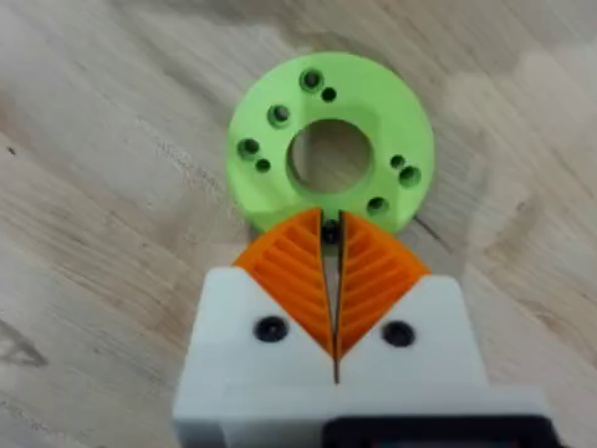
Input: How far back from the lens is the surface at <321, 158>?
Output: I'd estimate 210 millimeters.
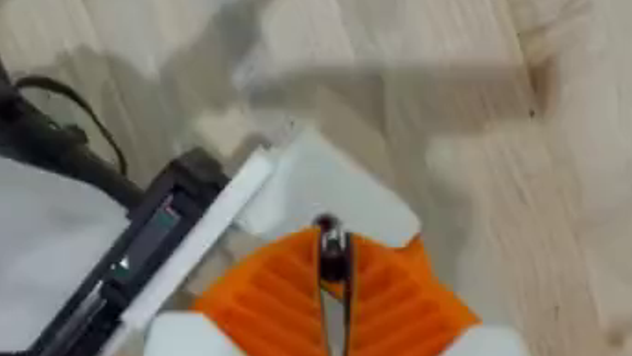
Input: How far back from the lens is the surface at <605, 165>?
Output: I'd estimate 399 millimeters.
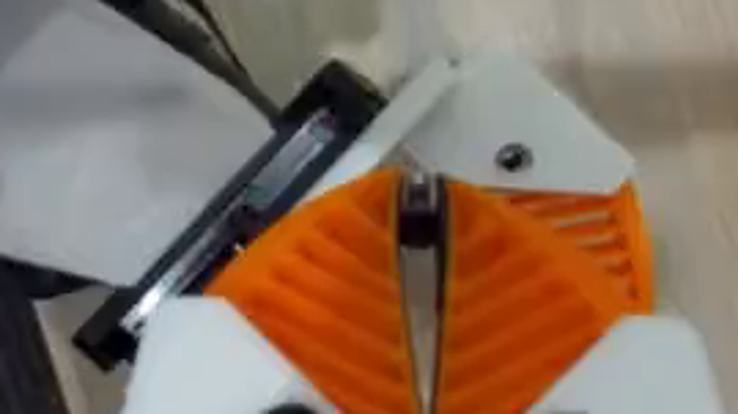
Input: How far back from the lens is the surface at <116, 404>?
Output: I'd estimate 474 millimeters.
